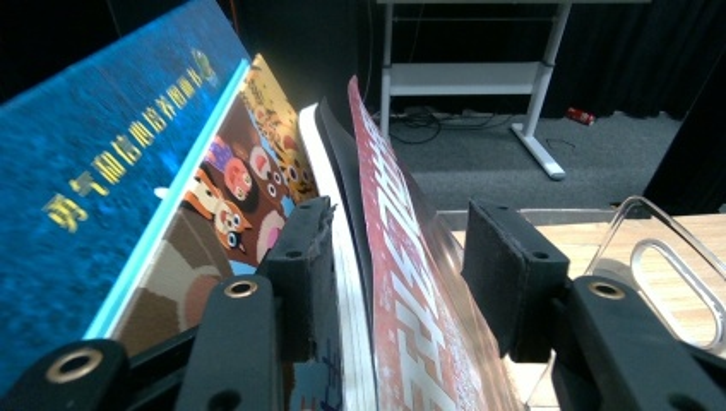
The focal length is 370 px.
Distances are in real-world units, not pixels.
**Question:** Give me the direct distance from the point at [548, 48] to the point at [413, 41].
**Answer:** ~2.0 ft

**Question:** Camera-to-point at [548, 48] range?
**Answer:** The depth is 5.4 ft.

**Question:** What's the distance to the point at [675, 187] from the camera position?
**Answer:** Maybe 4.1 ft.

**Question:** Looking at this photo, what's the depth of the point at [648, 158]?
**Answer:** 5.9 ft or so.

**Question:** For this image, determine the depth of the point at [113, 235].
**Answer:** Roughly 0.3 ft.

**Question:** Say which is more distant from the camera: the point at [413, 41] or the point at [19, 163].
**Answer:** The point at [413, 41] is further away.

